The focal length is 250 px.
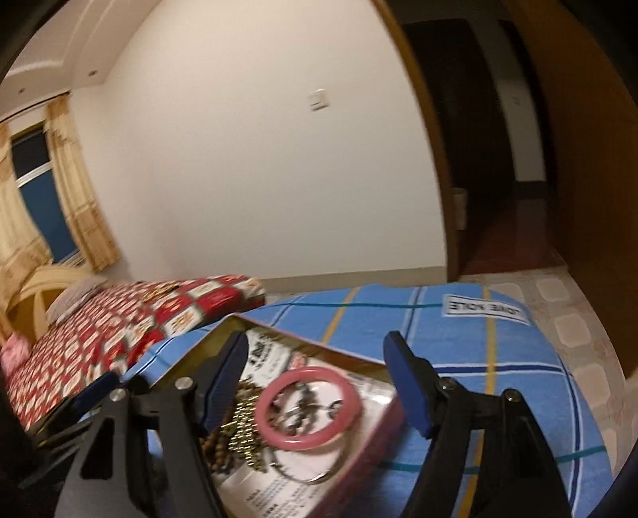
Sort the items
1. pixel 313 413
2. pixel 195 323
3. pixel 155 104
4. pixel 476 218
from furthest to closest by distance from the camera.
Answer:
pixel 476 218, pixel 155 104, pixel 195 323, pixel 313 413

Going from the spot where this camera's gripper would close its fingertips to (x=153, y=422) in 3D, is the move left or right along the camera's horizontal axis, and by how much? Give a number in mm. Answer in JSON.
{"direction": "left", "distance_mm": 53}

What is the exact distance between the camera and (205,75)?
100.4cm

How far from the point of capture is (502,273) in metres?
1.09

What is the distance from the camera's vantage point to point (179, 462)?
1.55 inches

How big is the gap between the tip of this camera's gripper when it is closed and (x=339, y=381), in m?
0.07

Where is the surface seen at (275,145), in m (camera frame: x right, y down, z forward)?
(-0.187, -0.660, 1.144)

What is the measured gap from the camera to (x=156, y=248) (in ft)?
6.81

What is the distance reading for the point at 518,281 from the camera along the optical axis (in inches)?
38.19

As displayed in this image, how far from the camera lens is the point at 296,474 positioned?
129 mm

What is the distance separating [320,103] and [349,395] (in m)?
1.18

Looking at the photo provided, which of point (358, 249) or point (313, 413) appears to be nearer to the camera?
point (313, 413)

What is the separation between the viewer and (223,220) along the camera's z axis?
155.0 centimetres

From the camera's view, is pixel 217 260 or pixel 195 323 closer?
pixel 195 323

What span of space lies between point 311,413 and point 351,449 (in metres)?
0.05

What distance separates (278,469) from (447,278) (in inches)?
51.35

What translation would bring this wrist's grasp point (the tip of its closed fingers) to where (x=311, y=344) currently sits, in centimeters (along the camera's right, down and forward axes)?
(-0.1, 2.1, 5.9)

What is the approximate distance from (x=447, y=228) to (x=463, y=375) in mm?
1098

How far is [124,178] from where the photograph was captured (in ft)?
5.67

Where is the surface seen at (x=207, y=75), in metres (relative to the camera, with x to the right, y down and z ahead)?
(-0.624, -1.180, 1.002)

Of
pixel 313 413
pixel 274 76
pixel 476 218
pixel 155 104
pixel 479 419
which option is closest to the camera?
pixel 479 419

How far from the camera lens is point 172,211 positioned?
67.05 inches

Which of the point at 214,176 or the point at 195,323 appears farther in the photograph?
the point at 214,176

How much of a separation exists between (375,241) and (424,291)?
1.04 metres

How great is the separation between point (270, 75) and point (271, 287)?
133.5 cm

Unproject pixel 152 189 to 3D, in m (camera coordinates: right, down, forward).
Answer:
(-1.341, -0.700, 1.660)

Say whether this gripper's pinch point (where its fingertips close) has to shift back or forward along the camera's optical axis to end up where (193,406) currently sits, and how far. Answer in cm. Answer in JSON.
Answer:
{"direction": "back", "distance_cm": 6.5}
